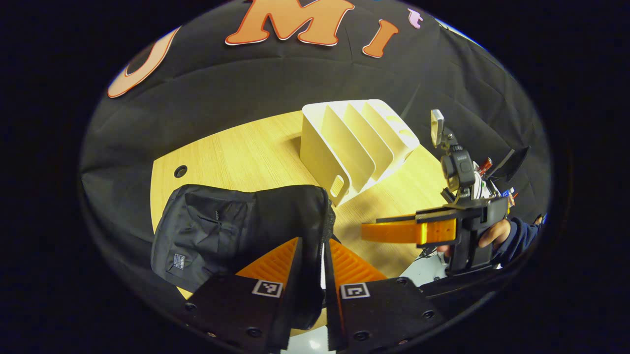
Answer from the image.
Which would the camera see as farther away: the surface at (345,151) or the wooden desk @ (246,157)? Reply in plain English.
Answer: Of the surface at (345,151) and the wooden desk @ (246,157), the one with the larger depth is the wooden desk @ (246,157).
How far is the surface at (217,209) from me, looking through this camera? Report lengths in centimeters. Reply in plain English.
Answer: Seen from the camera, the surface at (217,209) lies at a depth of 29.0 cm.
So which is further, the surface at (395,151) or the surface at (338,131)? Reply in plain English.
Answer: In terms of distance to the camera, between the surface at (395,151) and the surface at (338,131) the larger belongs to the surface at (395,151).
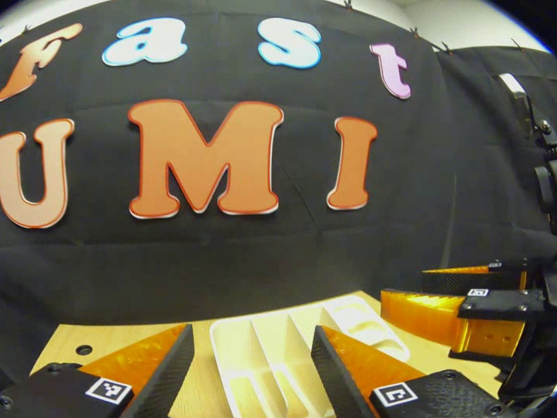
Which would the camera see as farther away: the black booth wall @ (192,259) or the surface at (410,102)? Reply in plain English.
Answer: Of the black booth wall @ (192,259) and the surface at (410,102), the one with the larger depth is the surface at (410,102).
How far is the surface at (358,125) from me, looking through this camera? Report lengths in centimeters. Reply in plain English.
Answer: Seen from the camera, the surface at (358,125) lies at a depth of 67.8 cm.
So which is further, the surface at (180,299) or the surface at (151,142)? Reply in plain English.
Answer: In terms of distance to the camera, between the surface at (180,299) and the surface at (151,142) the larger belongs to the surface at (180,299).
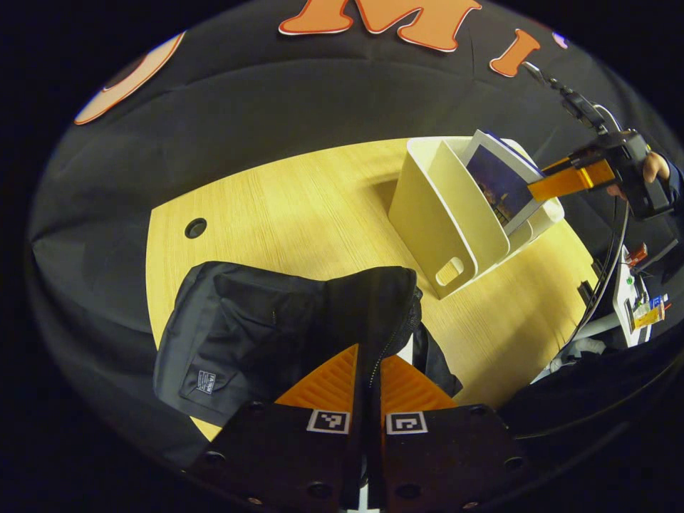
Which would the camera see as farther away: the wooden table @ (311,206) or the bookshelf @ (439,221)? Reply in plain English.
Answer: Of the wooden table @ (311,206) and the bookshelf @ (439,221), the one with the larger depth is the wooden table.
How far is the black schoolbag @ (254,335) from me, looking through this camera? Report lengths in centimeters. Reply in plain English.
Answer: Seen from the camera, the black schoolbag @ (254,335) lies at a depth of 30.4 cm.
So which is further, the book @ (499,187) or the surface at (355,204)? Reply in plain English.
Answer: In terms of distance to the camera, between the book @ (499,187) and the surface at (355,204) the larger belongs to the surface at (355,204).
